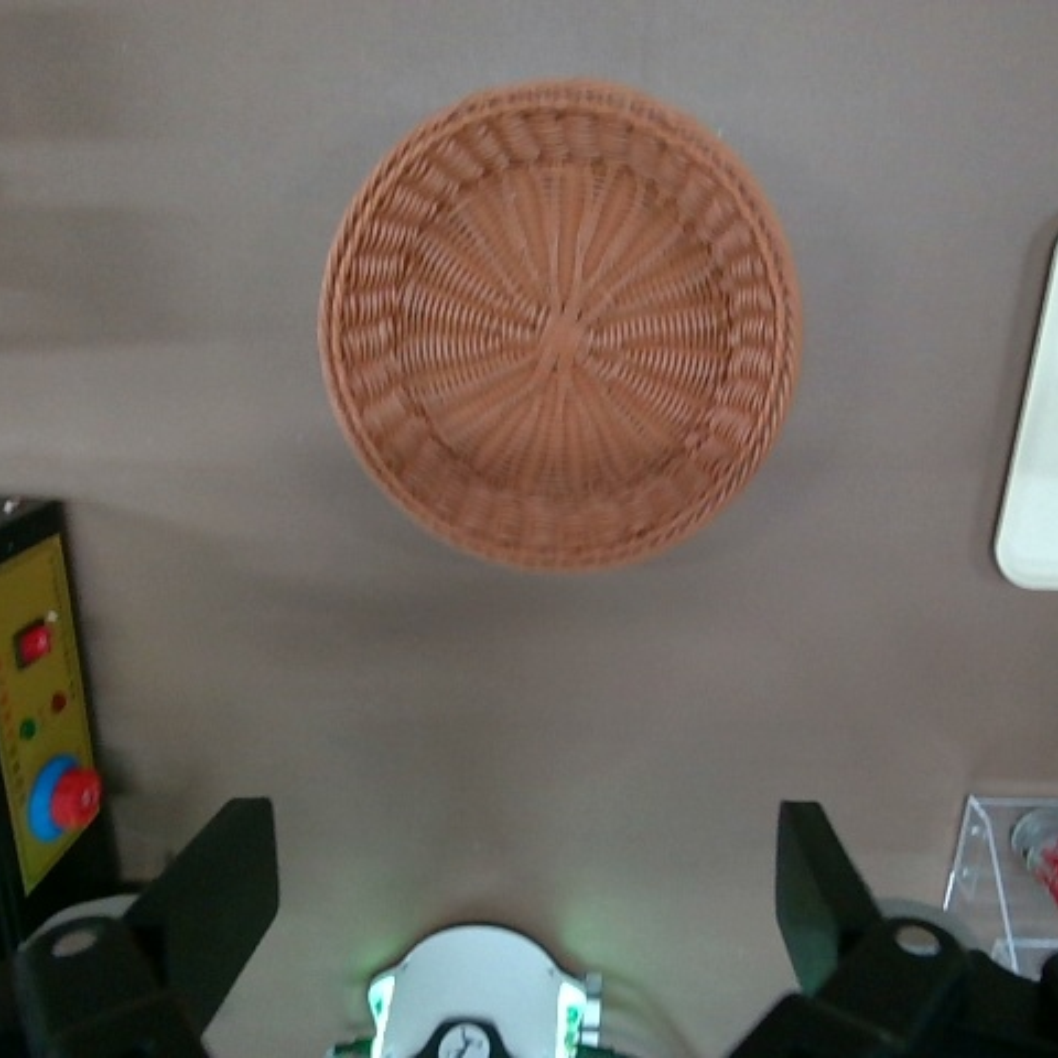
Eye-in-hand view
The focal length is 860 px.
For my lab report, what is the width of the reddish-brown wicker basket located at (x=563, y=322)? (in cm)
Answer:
29.1cm
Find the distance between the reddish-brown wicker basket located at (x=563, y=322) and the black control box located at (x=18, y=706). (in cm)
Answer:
43.3cm
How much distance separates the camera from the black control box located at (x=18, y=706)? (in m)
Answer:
0.552m
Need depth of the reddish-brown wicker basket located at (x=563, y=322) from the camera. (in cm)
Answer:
55.6cm
